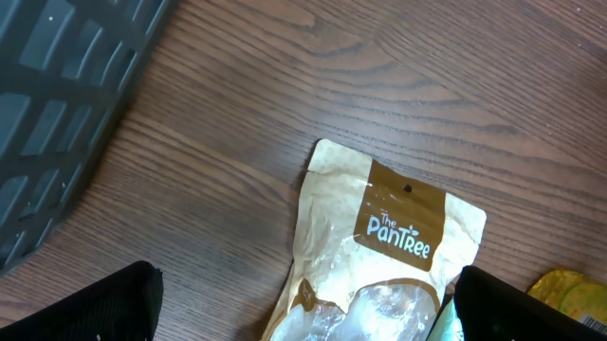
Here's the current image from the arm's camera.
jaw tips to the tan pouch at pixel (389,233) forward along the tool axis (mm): 104
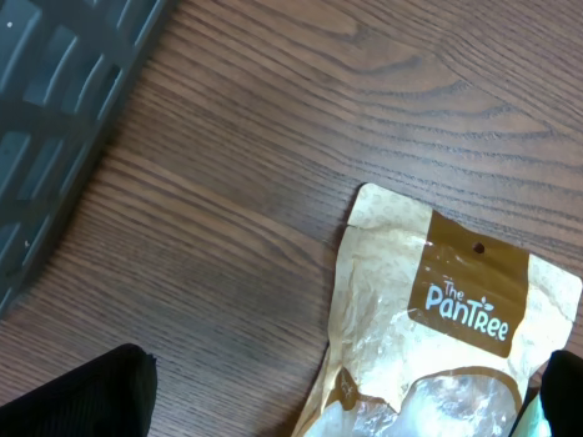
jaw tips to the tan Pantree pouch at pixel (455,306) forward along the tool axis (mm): 103
